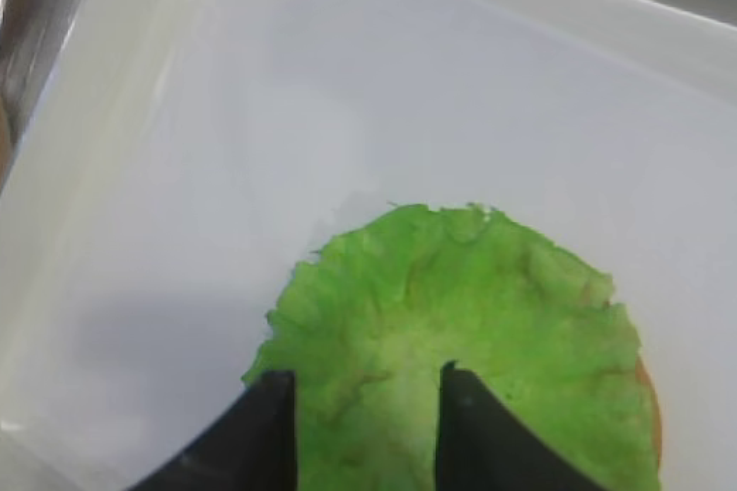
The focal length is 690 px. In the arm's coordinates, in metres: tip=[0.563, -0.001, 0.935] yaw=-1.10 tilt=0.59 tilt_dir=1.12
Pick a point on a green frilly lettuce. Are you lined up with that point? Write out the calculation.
Green frilly lettuce: pixel (418, 290)
Going straight down, the gripper lands at: (480, 386)
Offset right in the image ≈ -0.015 m
Offset up in the image ≈ 0.029 m
Image right, in the arm's axes = (cos(yaw), sin(yaw)) = (cos(-1.10), sin(-1.10)) = (0.454, -0.891)
Image up, in the arm's axes = (-sin(yaw), cos(yaw)) = (0.891, 0.454)
Move = offset right · image right + offset up · image up = -0.015 · (0.454, -0.891) + 0.029 · (0.891, 0.454) = (0.019, 0.027) m
Target = tip + move = (0.563, -0.001) + (0.019, 0.027) = (0.582, 0.026) m
Length of the move = √(0.019² + 0.027²) = 0.033 m
Lined up (within 0.02 m)? 0.033 ≥ 0.02, so no
